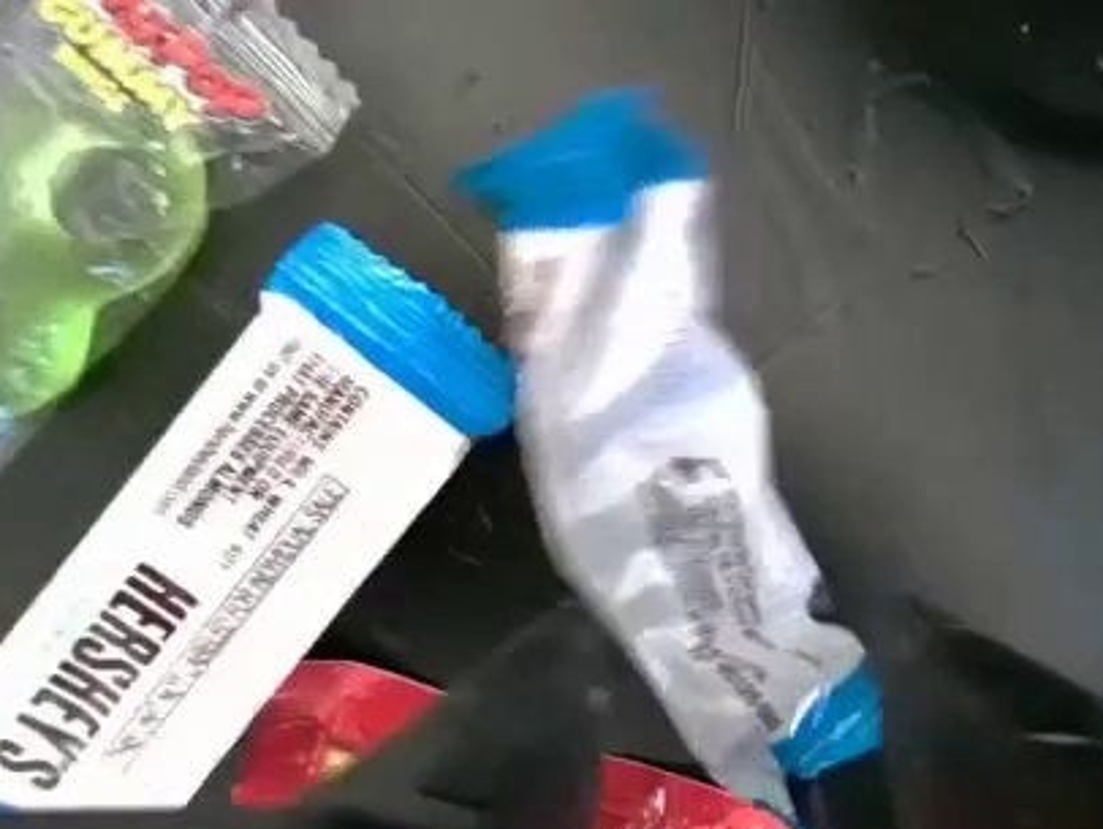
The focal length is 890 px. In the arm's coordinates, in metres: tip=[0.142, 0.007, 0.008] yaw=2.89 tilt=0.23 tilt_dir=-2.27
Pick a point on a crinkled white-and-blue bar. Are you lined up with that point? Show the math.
Crinkled white-and-blue bar: pixel (666, 555)
Going straight down, the gripper lands at: (747, 634)
Error right in the picture ≈ -0.011 m
Error up in the picture ≈ 0.012 m
Picture right, in the arm's axes = (cos(yaw), sin(yaw)) = (cos(2.89), sin(2.89)) = (-0.969, 0.249)
Picture up, in the arm's axes = (-sin(yaw), cos(yaw)) = (-0.249, -0.969)
Move = error right × picture right + error up × picture up = -0.011 × (-0.969, 0.249) + 0.012 × (-0.249, -0.969) = (0.008, -0.014) m
Goal = tip + move = (0.142, 0.007) + (0.008, -0.014) = (0.150, -0.007) m
Length of the move = √(0.008² + (-0.014)²) = 0.016 m
Lined up (within 0.02 m)? 0.016 < 0.02, so yes
